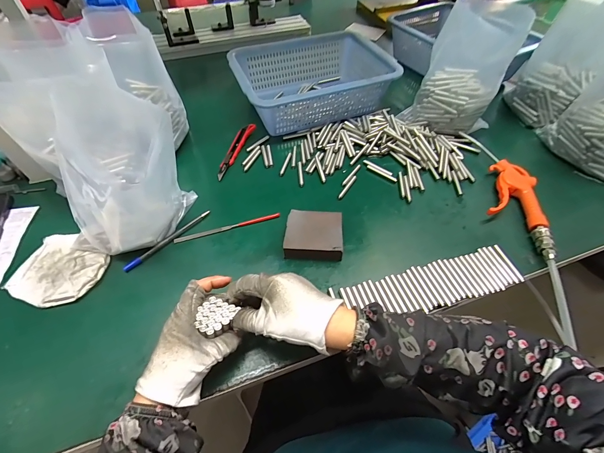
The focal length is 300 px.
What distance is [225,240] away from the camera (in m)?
0.440

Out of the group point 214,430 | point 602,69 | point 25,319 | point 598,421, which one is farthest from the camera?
point 214,430

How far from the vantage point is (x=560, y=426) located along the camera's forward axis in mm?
208

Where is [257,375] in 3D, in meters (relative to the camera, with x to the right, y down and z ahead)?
(-0.049, 0.164, 0.329)

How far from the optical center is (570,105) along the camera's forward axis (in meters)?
0.548

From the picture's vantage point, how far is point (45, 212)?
489 millimetres

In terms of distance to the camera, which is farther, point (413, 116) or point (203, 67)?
point (203, 67)

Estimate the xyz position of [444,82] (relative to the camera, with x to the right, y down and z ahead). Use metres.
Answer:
(0.260, -0.265, 0.547)

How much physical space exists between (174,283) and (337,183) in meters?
0.300

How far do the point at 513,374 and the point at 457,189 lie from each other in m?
0.333

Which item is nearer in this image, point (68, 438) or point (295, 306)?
point (295, 306)

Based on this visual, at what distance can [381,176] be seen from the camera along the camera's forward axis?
0.528 m

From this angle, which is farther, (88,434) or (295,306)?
(88,434)

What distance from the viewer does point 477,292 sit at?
38.3 centimetres

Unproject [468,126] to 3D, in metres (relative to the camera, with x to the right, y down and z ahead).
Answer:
(0.324, -0.195, 0.580)

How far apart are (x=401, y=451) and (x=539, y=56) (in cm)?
69.1

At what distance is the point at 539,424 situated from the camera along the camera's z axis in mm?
224

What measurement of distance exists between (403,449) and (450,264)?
0.228 m

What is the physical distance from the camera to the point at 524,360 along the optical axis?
24.4 cm

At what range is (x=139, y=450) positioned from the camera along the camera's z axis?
0.242 meters

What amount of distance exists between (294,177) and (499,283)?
13.58 inches

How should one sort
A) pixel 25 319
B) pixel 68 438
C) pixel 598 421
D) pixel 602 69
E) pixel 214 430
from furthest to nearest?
pixel 214 430
pixel 602 69
pixel 25 319
pixel 68 438
pixel 598 421

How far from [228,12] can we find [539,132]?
86.2cm
